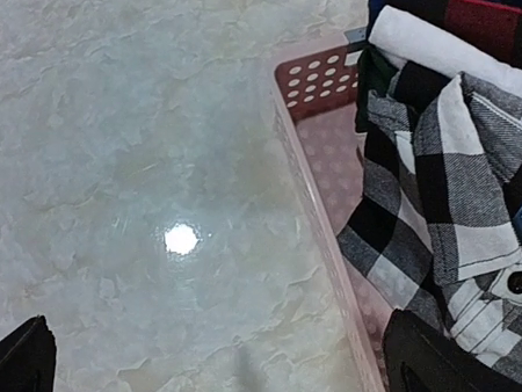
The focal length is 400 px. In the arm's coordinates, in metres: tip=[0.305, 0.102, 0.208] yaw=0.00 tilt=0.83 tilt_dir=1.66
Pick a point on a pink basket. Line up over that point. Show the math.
Pink basket: at (312, 78)
Going straight down, the gripper lands at: (247, 311)
Offset right in the image ≈ 0.057 m
Offset up in the image ≈ 0.162 m
Image right, in the arm's axes = (cos(yaw), sin(yaw)) = (cos(0.00), sin(0.00)) = (1.000, 0.000)
Image up, in the arm's axes = (-sin(yaw), cos(yaw)) = (0.000, 1.000)
Move = offset right * image right + offset up * image up = 0.057 * (1.000, 0.000) + 0.162 * (0.000, 1.000) = (0.057, 0.162) m
Goal = tip + move = (0.305, 0.102) + (0.057, 0.162) = (0.362, 0.264) m
Length of the move = sqrt(0.057^2 + 0.162^2) = 0.172 m
Lined up before the move (within 0.02 m)? 0.172 >= 0.02, so no
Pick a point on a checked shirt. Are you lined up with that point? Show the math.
Checked shirt: at (457, 211)
Going straight down, the gripper lands at: (247, 311)
Offset right in the image ≈ 0.111 m
Offset up in the image ≈ 0.042 m
Image right, in the arm's axes = (cos(yaw), sin(yaw)) = (cos(0.00), sin(0.00)) = (1.000, 0.000)
Image up, in the arm's axes = (-sin(yaw), cos(yaw)) = (0.000, 1.000)
Move = offset right * image right + offset up * image up = 0.111 * (1.000, 0.000) + 0.042 * (0.000, 1.000) = (0.111, 0.042) m
Goal = tip + move = (0.305, 0.102) + (0.111, 0.042) = (0.416, 0.144) m
Length of the move = sqrt(0.111^2 + 0.042^2) = 0.119 m
Lined up (within 0.02 m)? 0.119 >= 0.02, so no
